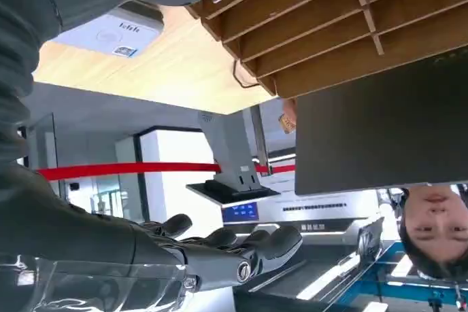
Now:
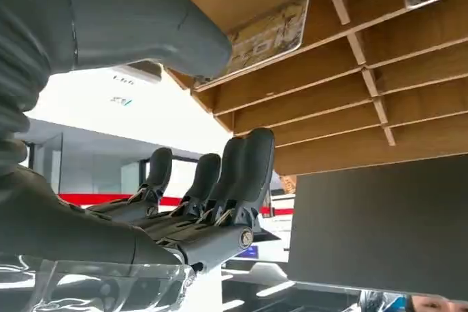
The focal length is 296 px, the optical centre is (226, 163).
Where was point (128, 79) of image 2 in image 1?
[134, 26]
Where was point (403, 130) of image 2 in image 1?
[391, 37]
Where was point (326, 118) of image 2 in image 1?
[323, 35]
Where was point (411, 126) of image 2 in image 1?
[398, 31]
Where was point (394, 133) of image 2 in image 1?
[382, 41]
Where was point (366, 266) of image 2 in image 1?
[365, 170]
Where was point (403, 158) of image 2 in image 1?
[392, 64]
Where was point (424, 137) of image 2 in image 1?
[409, 42]
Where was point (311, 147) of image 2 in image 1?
[310, 67]
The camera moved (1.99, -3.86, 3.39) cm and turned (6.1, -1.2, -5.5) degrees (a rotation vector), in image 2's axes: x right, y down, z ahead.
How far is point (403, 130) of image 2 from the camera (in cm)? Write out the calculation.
Match in image 1: (391, 37)
Lens distortion: small
With the camera's turn undone = (391, 37) rotated by (-6.1, 1.2, 5.5) degrees = (403, 87)
Disparity in y = 87 - 130 = -43 px
Pixels from centre = 87 - 163 = -76 px
Depth = (focal length * move down - pixels from centre * move ahead) / disparity = (296 * (-3.86) - (-76) * 3.39) / (-43) = (-1142.56 - (-257.64)) / (-43) = -884.92 / (-43) = 20.6 cm
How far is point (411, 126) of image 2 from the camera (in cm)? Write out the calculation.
Match in image 1: (398, 31)
Lens distortion: small
With the camera's turn undone = (398, 31) rotated by (-6.1, 1.2, 5.5) degrees = (410, 82)
Disparity in y = 82 - 126 = -44 px
Pixels from centre = 82 - 163 = -81 px
Depth = (focal length * move down - pixels from centre * move ahead) / disparity = (296 * (-3.86) - (-81) * 3.39) / (-44) = (-1142.56 - (-274.59)) / (-44) = -867.97 / (-44) = 19.7 cm
